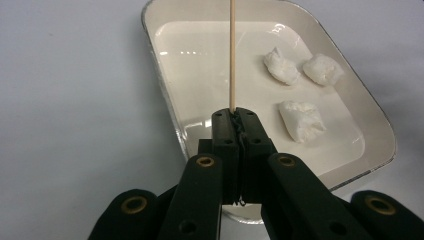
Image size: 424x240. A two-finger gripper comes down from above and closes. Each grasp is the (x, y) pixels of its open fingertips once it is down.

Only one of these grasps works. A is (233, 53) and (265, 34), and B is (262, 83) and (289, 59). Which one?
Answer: B

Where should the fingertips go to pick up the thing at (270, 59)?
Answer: [[257, 86], [295, 59]]

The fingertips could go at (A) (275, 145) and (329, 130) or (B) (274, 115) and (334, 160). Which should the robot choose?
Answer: A

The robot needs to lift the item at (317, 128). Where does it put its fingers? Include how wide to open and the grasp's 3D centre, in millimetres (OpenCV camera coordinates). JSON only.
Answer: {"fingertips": [[260, 123], [328, 119]], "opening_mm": 57, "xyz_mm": [57, 1, 147]}

